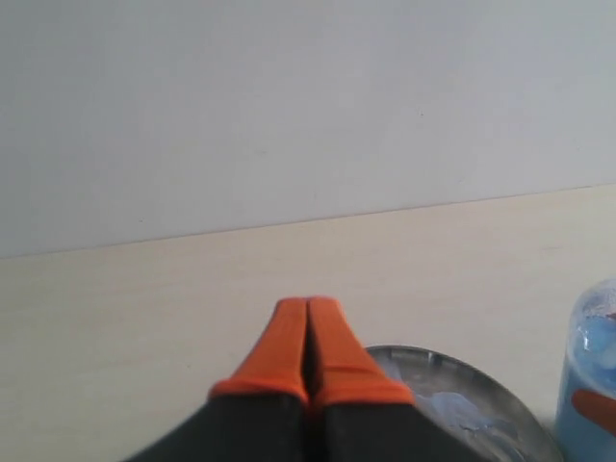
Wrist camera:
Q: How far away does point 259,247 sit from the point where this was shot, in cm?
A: The camera is 67.5 cm from point 259,247.
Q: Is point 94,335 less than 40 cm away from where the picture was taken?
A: no
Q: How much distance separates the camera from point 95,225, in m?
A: Around 0.649 m.
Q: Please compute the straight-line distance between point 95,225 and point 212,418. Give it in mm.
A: Somewhere around 643 mm.
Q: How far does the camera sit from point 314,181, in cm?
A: It's about 70.2 cm away.
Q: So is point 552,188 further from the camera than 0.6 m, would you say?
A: yes
